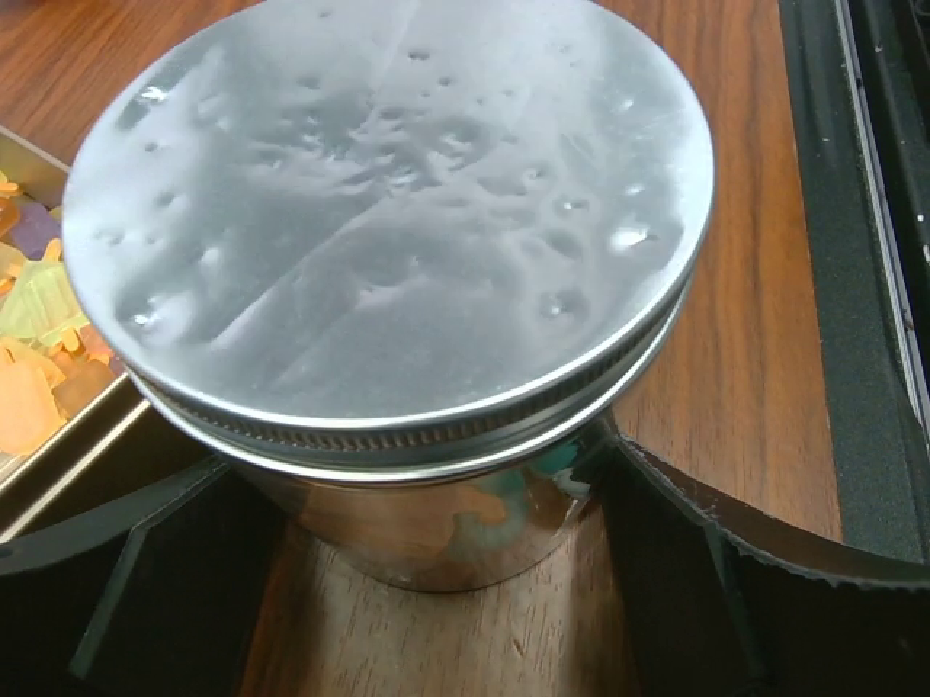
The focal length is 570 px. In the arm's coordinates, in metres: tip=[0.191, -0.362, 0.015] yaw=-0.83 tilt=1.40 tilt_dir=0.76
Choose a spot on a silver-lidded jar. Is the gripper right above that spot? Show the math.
Silver-lidded jar: at (382, 240)
Where the gripper would land: (443, 446)
Error right in the image ≈ 0.005 m, after correcting for the viewing angle (in raw pixels, the point is left of the landing spot)
Error up in the image ≈ -0.010 m, after correcting for the viewing angle (in raw pixels, the point is above the landing spot)
Image right, in the arm's axes = (cos(yaw), sin(yaw)) = (cos(-0.83), sin(-0.83)) = (0.675, -0.738)
Image up, in the arm's axes = (-sin(yaw), cos(yaw)) = (0.738, 0.675)
Move = error right × image right + error up × image up = 0.005 × (0.675, -0.738) + (-0.010) × (0.738, 0.675) = (-0.004, -0.010) m
Target = tip + move = (0.191, -0.362) + (-0.004, -0.010) = (0.187, -0.372) m
Distance to move = √((-0.004)² + (-0.010)²) = 0.011 m
Lined up (within 0.02 m)? 0.011 < 0.02, so yes
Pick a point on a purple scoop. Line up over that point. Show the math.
Purple scoop: at (37, 228)
Where the gripper would land: (443, 446)
Error right in the image ≈ -0.142 m
Error up in the image ≈ 0.081 m
Image right, in the arm's axes = (cos(yaw), sin(yaw)) = (cos(-0.83), sin(-0.83)) = (0.675, -0.738)
Image up, in the arm's axes = (-sin(yaw), cos(yaw)) = (0.738, 0.675)
Move = error right × image right + error up × image up = -0.142 × (0.675, -0.738) + 0.081 × (0.738, 0.675) = (-0.036, 0.159) m
Target = tip + move = (0.191, -0.362) + (-0.036, 0.159) = (0.155, -0.203) m
Distance to move = √((-0.036)² + 0.159²) = 0.163 m
Lined up before the move (within 0.02 m)? 0.163 ≥ 0.02, so no
